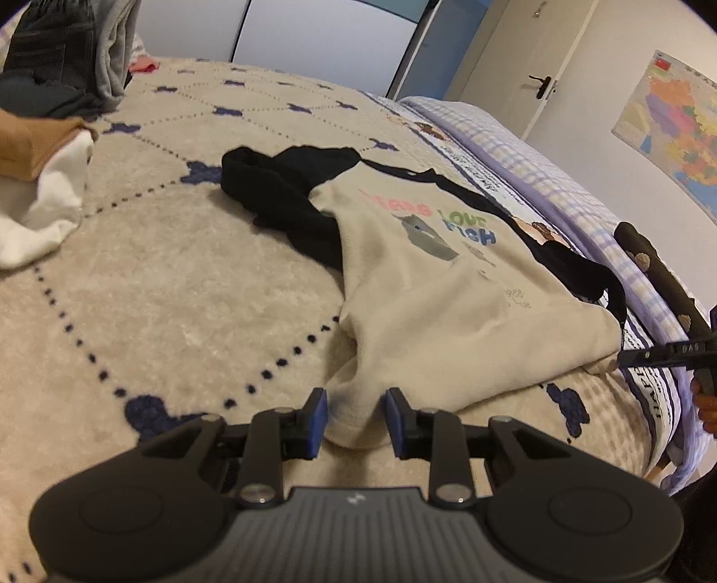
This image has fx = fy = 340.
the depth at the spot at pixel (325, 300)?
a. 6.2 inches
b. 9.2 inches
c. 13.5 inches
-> b
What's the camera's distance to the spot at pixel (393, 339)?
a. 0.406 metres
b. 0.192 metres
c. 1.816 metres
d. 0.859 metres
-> b
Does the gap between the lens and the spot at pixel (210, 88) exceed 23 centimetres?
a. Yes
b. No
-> a
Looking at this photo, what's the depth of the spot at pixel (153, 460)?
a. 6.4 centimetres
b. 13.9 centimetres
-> a
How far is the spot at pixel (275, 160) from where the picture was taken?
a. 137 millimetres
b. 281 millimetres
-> b
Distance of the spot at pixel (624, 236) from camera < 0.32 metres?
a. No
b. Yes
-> a
